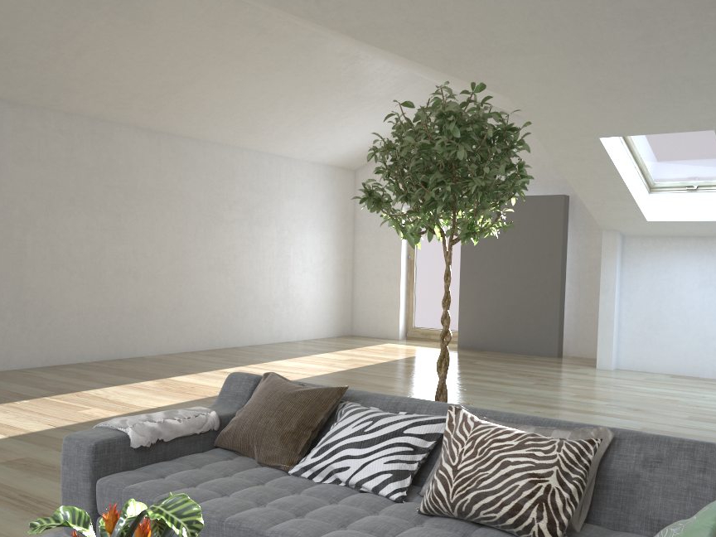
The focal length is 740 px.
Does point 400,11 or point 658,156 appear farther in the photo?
point 658,156

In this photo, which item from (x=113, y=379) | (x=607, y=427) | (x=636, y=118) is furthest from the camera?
(x=113, y=379)

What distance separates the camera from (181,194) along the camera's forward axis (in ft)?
32.0

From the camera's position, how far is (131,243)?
9.18 metres

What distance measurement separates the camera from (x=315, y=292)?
38.7 feet

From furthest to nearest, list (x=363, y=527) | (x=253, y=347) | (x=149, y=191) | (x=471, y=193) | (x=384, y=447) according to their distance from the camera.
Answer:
1. (x=253, y=347)
2. (x=149, y=191)
3. (x=471, y=193)
4. (x=384, y=447)
5. (x=363, y=527)

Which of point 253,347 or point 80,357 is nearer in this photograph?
point 80,357

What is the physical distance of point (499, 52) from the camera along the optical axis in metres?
6.15

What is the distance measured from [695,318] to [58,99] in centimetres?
747

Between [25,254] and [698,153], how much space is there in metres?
7.13

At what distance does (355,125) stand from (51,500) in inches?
309

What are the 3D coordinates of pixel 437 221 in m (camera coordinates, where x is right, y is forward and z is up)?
(0.37, 3.44, 0.22)

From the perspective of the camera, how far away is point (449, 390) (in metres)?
7.12

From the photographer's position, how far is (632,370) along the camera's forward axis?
8716 millimetres

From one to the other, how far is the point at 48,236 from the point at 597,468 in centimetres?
740

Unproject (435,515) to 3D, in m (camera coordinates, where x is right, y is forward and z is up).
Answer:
(0.25, 2.36, -0.81)

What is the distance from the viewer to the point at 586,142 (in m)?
7.08

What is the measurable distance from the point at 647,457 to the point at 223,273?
8.50 meters

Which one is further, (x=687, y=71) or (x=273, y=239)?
(x=273, y=239)

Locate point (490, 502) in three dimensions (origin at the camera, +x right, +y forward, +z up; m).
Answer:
(0.40, 2.16, -0.71)

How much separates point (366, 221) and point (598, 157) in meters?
5.60

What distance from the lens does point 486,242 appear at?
10.6 metres

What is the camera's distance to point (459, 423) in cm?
243
